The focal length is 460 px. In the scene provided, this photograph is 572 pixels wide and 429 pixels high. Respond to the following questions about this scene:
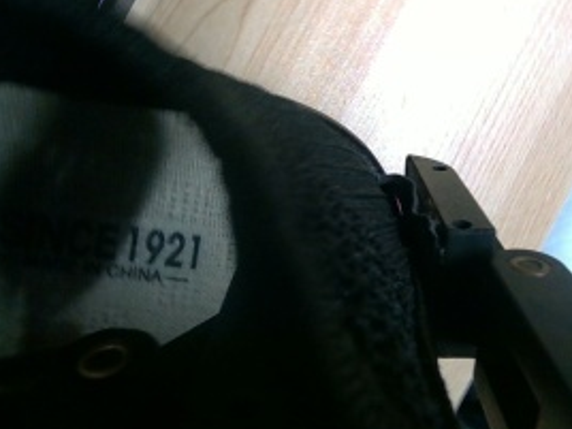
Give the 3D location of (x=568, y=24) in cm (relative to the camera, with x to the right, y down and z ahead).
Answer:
(9.6, -6.5, 14.5)

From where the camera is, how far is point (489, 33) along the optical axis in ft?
0.466

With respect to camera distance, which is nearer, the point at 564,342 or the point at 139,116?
the point at 564,342

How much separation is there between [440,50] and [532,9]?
3.6cm

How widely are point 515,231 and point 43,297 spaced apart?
14.0cm

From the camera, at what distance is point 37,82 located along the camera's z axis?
10.9 cm

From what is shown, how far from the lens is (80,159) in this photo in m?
0.113

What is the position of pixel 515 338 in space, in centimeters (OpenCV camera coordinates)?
(3.4, 1.8, 6.5)

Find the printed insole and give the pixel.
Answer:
(103, 237)

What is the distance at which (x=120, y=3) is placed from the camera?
0.121 m

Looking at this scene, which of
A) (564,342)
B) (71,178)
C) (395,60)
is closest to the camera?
(564,342)

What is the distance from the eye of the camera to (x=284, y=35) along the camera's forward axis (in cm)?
13.5

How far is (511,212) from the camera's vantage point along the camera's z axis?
14.9 centimetres

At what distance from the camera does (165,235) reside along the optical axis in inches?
4.73

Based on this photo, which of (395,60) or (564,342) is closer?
(564,342)

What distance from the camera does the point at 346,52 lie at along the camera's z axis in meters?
0.138
